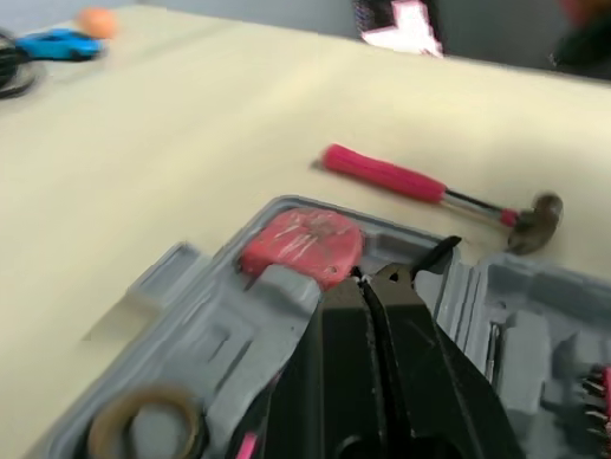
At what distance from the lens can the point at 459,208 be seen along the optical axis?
0.322 meters

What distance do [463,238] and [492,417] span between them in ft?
0.810

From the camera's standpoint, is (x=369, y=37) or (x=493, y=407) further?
(x=369, y=37)

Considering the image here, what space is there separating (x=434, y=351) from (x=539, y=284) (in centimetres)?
20.8

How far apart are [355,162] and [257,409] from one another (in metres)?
0.227

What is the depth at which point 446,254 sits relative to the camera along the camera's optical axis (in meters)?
0.256

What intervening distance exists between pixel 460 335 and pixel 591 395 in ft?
0.189

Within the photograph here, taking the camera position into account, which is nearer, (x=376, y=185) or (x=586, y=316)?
(x=586, y=316)

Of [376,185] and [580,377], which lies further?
[376,185]

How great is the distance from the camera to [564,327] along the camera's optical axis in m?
0.230

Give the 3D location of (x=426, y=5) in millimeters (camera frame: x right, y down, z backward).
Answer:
(277, -512, -1067)

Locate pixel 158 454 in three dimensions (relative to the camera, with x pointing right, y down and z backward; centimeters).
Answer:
(-5.2, 8.0, -16.3)

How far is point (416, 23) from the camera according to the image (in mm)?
1057

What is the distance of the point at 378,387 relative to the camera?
0.061 meters

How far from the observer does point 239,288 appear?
0.780ft

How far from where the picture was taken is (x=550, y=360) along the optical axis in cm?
21.0

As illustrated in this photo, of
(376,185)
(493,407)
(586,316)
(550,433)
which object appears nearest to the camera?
(493,407)

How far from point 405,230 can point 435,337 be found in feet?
0.672

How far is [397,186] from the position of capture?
343 mm

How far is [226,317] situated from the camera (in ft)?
0.727

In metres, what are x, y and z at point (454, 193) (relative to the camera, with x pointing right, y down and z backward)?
(0.108, -0.026, -0.332)

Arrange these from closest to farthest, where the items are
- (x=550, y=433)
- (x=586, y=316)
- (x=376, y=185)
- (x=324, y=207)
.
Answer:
(x=550, y=433), (x=586, y=316), (x=324, y=207), (x=376, y=185)

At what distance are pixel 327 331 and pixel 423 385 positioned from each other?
0.054ft
